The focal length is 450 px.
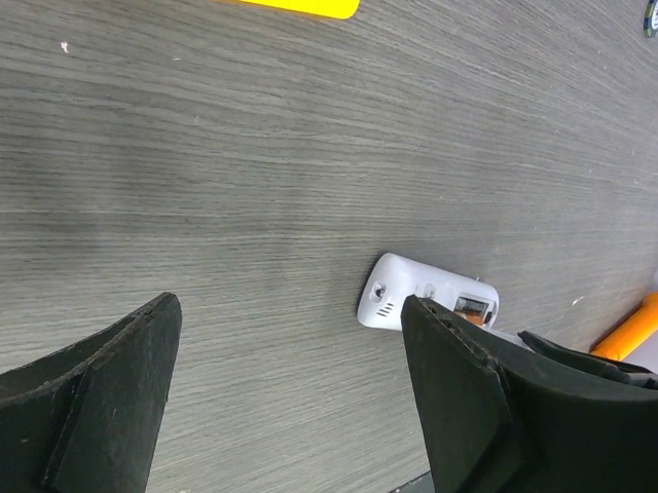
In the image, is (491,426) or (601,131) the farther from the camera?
(601,131)

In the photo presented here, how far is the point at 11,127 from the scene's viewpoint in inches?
5.23

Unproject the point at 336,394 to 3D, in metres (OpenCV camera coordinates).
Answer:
(0.005, 0.095, 0.284)

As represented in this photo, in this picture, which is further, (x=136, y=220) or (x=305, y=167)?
(x=305, y=167)

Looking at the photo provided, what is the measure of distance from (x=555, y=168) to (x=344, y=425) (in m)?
0.266

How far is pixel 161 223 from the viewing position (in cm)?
17.4

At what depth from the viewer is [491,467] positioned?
85 millimetres

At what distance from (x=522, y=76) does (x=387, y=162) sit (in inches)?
5.18

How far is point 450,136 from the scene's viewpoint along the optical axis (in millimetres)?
273

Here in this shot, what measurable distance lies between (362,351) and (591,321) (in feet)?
1.396

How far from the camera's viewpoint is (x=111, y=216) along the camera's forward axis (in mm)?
161

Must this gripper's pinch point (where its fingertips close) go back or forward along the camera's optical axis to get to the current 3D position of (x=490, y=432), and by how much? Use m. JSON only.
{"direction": "back", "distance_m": 0.064}

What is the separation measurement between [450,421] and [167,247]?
12.7 centimetres

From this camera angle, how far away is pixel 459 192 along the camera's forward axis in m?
0.297

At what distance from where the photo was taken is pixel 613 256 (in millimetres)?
544

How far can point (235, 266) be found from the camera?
0.204 metres

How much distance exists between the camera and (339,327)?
0.867 ft

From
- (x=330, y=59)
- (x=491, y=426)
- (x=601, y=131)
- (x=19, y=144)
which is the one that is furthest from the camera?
(x=601, y=131)

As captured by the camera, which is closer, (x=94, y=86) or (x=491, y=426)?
(x=491, y=426)

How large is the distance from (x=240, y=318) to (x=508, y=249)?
0.245 m

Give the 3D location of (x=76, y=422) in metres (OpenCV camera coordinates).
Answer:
(-0.044, 0.031, 0.075)

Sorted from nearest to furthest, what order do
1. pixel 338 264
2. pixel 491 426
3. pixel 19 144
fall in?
pixel 491 426, pixel 19 144, pixel 338 264

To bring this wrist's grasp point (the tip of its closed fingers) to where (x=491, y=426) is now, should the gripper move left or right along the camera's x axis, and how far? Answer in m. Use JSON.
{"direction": "right", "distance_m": 0.042}

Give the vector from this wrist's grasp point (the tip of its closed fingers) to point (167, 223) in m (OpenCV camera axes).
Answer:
(-0.054, -0.028, 0.027)

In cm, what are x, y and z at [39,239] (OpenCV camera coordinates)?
(-10.0, -0.2, 14.8)

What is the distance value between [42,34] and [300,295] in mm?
157

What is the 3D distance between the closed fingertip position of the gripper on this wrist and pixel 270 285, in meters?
0.073
